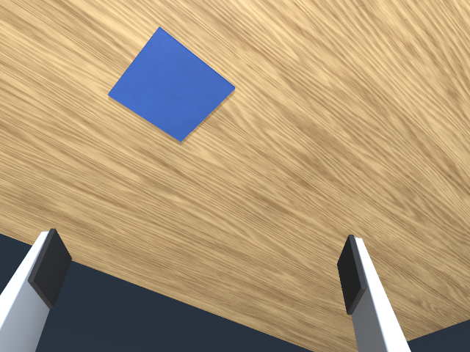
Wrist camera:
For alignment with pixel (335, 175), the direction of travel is right.
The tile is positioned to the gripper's left.
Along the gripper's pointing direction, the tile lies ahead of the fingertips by 19.1 cm.
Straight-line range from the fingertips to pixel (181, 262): 37.4 cm.
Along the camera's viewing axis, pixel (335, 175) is 37.6 cm out.
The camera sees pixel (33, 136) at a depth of 33.9 cm.
